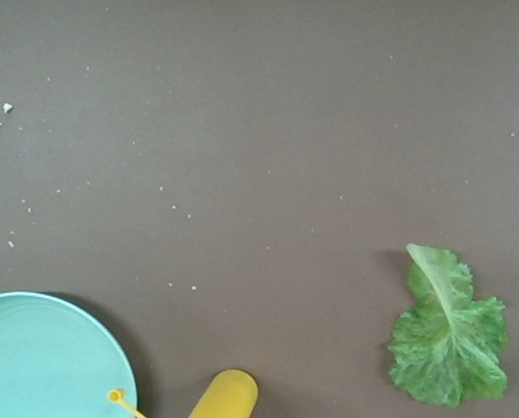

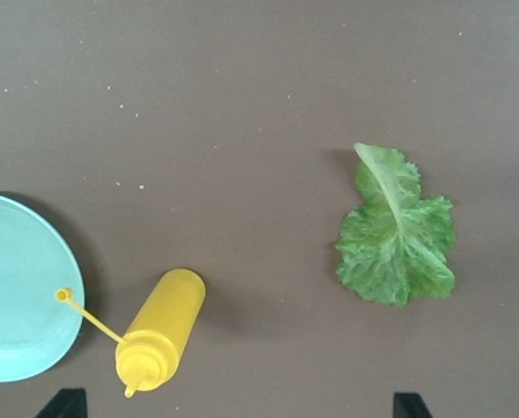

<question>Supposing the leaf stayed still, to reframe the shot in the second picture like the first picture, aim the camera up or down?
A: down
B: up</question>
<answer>B</answer>
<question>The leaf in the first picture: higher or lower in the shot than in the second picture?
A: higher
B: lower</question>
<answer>B</answer>
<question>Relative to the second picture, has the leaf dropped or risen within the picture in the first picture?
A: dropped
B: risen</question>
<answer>A</answer>
